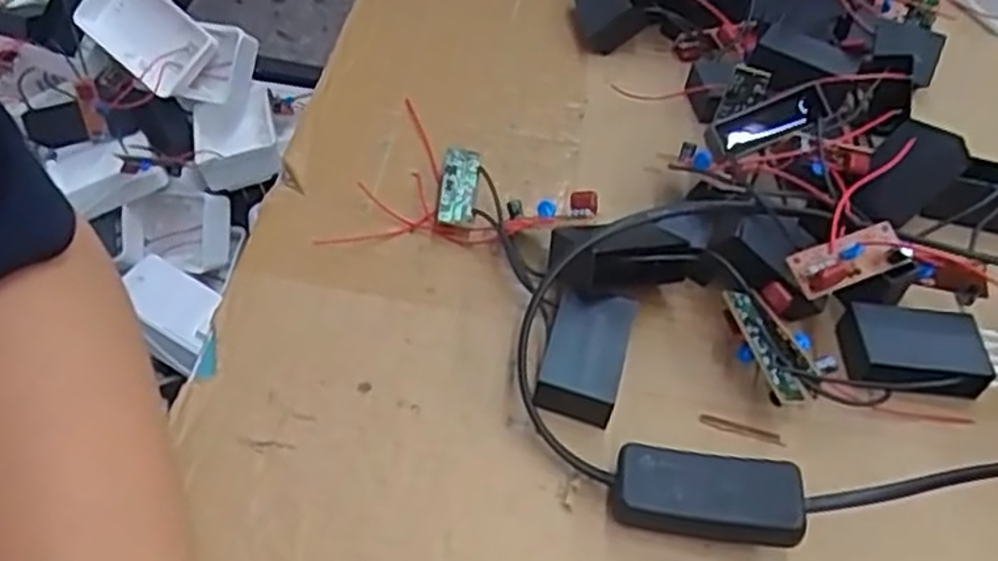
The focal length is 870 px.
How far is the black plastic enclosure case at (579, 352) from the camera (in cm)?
32.6
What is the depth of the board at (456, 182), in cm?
38.1
